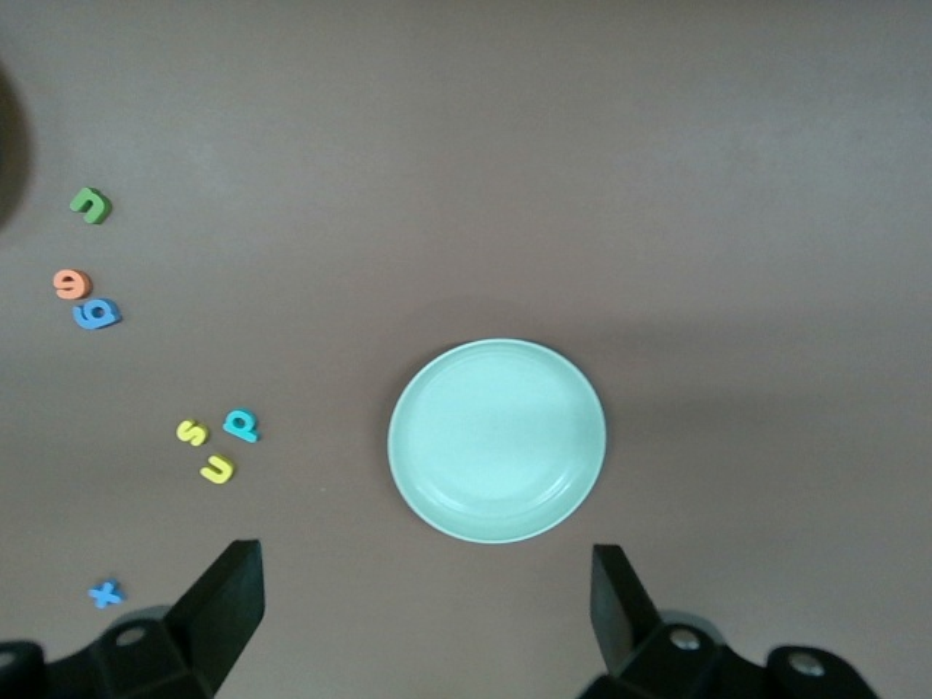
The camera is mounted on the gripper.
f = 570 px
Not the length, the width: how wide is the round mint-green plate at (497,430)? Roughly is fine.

20cm

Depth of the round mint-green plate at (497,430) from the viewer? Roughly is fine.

Its depth is about 53cm.

